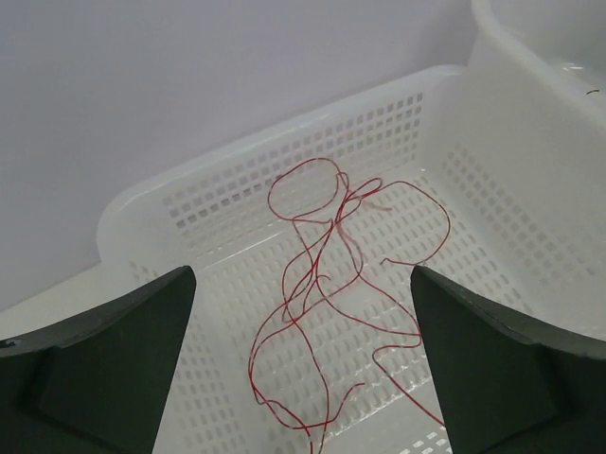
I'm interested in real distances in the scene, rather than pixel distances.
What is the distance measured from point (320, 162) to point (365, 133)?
47 millimetres

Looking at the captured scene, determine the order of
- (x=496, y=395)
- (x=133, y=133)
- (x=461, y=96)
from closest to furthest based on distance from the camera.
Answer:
1. (x=496, y=395)
2. (x=133, y=133)
3. (x=461, y=96)

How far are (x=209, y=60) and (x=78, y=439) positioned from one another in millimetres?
225

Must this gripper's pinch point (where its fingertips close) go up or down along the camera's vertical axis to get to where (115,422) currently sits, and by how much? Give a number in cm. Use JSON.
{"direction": "down", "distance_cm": 2.8}

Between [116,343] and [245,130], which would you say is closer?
[116,343]

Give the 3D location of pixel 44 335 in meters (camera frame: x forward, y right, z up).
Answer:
(0.082, -0.054, -0.022)

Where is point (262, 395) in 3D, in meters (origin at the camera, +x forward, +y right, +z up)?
(0.287, -0.022, -0.124)

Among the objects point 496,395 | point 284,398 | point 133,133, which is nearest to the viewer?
point 496,395

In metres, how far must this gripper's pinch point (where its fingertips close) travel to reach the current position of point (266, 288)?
0.18

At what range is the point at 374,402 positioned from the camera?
0.28m

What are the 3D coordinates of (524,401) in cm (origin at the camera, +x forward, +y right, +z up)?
(7.1, 4.7, -3.3)

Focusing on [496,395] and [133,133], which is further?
[133,133]

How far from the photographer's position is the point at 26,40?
18.2 cm

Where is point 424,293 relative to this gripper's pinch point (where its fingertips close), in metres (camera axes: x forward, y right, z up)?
(-0.017, 0.050, -0.004)

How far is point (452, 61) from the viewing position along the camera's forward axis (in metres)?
0.35

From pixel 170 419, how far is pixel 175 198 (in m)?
0.15

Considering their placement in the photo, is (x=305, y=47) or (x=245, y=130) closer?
(x=305, y=47)

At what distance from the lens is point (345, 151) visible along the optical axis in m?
0.32

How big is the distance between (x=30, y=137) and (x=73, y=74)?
5.0cm

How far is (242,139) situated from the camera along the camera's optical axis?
0.922ft

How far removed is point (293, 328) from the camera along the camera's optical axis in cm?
31.0

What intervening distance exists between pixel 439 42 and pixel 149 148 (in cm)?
27.9

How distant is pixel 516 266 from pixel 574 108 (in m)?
0.14

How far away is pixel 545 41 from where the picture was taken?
40.3 cm

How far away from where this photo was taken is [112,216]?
257 millimetres

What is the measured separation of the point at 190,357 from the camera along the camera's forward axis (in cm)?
27.1

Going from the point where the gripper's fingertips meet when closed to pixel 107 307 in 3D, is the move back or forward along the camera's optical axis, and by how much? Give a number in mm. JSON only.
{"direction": "back", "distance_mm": 50}
